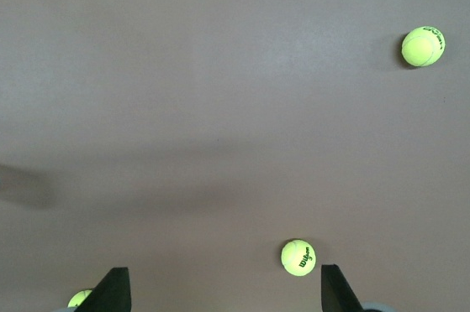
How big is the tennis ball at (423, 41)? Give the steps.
Physical size ≈ 6.6 cm
Edge pixels: (423, 26), (423, 65)
Size in the image = 65 - 26 = 39 px
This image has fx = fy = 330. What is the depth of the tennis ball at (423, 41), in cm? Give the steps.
Depth = focal length × physical size / size in the image = 330 × 6.6 / 39 = 55.8 cm
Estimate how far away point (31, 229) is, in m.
0.686
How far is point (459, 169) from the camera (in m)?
0.637
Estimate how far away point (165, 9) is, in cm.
59.1
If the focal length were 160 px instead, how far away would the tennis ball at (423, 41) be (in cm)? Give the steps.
Depth = focal length × physical size / size in the image = 160 × 6.6 / 39 = 27.1 cm
